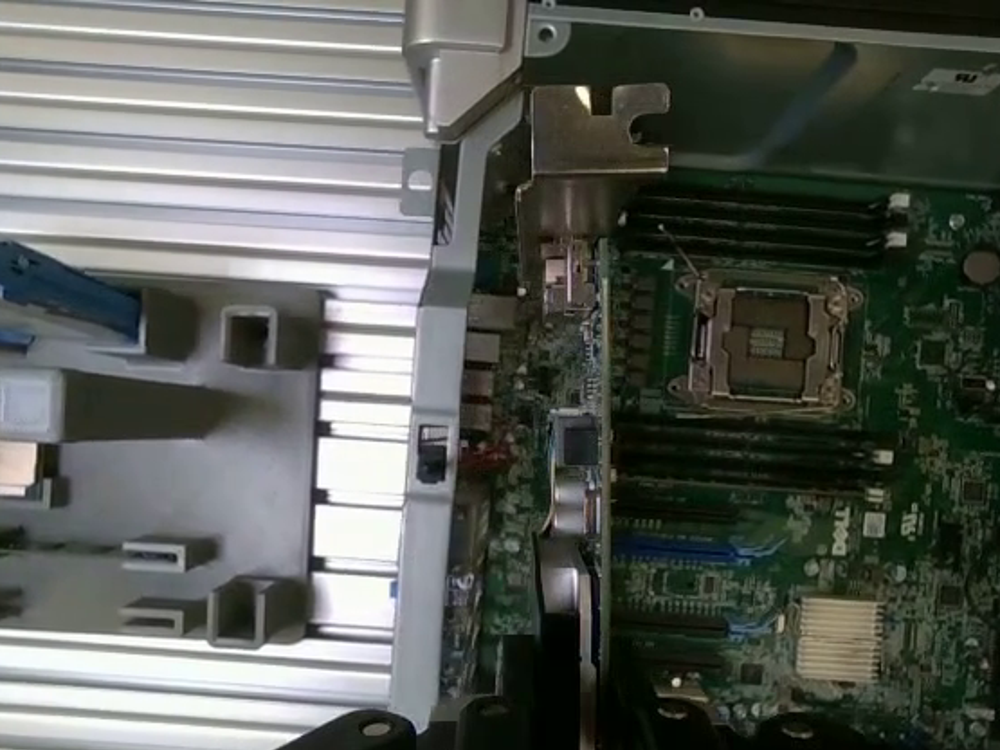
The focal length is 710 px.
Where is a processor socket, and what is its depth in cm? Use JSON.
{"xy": [766, 347], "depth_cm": 38.3}
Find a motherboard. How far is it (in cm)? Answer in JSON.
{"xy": [815, 359], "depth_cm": 38.0}
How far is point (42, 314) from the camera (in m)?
0.319
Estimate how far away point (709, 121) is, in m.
0.334
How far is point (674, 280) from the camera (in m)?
0.385
